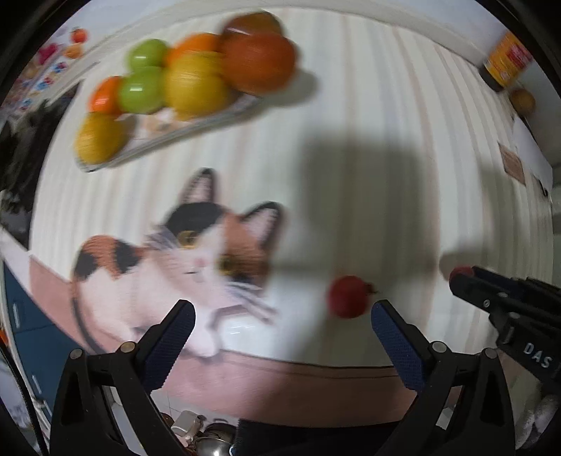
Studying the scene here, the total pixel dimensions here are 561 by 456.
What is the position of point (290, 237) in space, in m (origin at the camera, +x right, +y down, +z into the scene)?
(0.007, -0.001, 0.184)

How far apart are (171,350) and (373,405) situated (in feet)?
0.696

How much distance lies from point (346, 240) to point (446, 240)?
114mm

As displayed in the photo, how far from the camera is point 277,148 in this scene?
0.634 ft

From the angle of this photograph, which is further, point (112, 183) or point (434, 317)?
point (112, 183)

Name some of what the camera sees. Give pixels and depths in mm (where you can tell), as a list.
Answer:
- printed cat [182, 253]: 188 mm
- dark bottle [505, 59]

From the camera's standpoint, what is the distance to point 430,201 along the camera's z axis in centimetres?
18.1

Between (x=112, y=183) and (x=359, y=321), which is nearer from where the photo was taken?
(x=359, y=321)

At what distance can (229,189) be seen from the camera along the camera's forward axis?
0.191 meters

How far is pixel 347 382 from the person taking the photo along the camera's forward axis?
0.548ft

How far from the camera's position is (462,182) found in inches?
7.10

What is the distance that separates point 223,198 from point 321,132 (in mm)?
115

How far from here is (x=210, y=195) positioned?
0.629 feet

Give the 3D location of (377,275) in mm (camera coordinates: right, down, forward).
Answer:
(85, 33, 177)

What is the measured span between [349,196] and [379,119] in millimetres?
103

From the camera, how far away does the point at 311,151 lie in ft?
0.627

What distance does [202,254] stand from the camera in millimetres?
187
